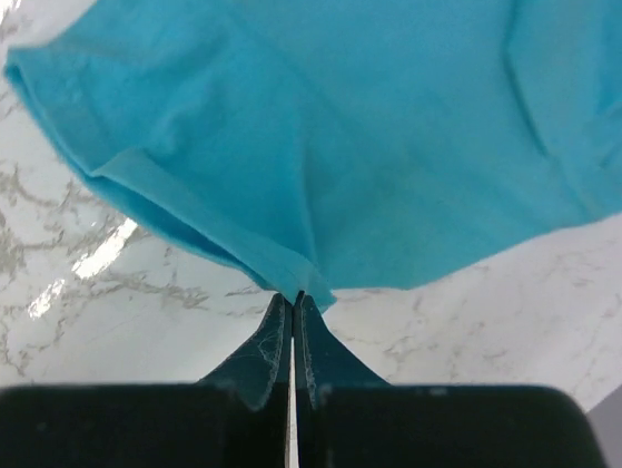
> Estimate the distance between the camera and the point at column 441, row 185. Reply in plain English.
From the viewpoint of this photo, the point at column 441, row 185 is 24.3 centimeters away.
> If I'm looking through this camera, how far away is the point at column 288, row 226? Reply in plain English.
The scene depth at the point at column 288, row 226 is 22.6 centimeters.
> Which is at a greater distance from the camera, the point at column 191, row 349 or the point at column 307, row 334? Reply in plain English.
Of the point at column 191, row 349 and the point at column 307, row 334, the one farther from the camera is the point at column 191, row 349.
